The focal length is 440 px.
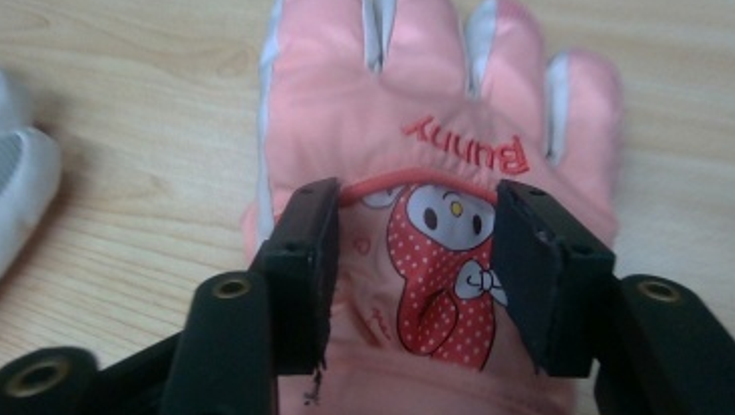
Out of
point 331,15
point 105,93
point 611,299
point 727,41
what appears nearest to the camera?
point 611,299

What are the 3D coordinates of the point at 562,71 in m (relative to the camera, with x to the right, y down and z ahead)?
(0.059, -0.041, 0.130)

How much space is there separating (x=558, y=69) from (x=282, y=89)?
8.4 cm

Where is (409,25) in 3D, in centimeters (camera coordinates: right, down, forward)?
(1.2, -5.0, 11.9)

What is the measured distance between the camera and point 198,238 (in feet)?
0.499

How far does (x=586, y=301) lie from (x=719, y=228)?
0.309 ft

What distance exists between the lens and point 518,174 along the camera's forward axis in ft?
0.313

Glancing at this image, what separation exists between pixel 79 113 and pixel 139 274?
0.269 feet

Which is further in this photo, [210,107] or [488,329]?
[210,107]

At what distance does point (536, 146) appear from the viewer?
4.51 inches

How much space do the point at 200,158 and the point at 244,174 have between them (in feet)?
0.066

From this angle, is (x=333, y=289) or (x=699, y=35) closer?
(x=333, y=289)

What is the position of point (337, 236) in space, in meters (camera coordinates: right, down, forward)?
(-0.006, 0.006, 0.088)

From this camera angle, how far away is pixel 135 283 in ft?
0.489

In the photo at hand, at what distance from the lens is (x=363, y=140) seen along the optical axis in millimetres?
102

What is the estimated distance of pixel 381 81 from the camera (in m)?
0.113

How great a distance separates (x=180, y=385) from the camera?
0.050m

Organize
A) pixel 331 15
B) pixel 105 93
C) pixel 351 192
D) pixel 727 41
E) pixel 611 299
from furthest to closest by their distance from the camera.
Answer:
pixel 105 93 → pixel 727 41 → pixel 331 15 → pixel 351 192 → pixel 611 299

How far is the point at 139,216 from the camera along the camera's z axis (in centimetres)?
15.9

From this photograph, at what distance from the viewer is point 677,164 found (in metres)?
0.140

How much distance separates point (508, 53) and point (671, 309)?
9.0 centimetres

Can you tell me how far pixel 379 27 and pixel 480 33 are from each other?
34 millimetres

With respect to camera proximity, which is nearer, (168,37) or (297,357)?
(297,357)
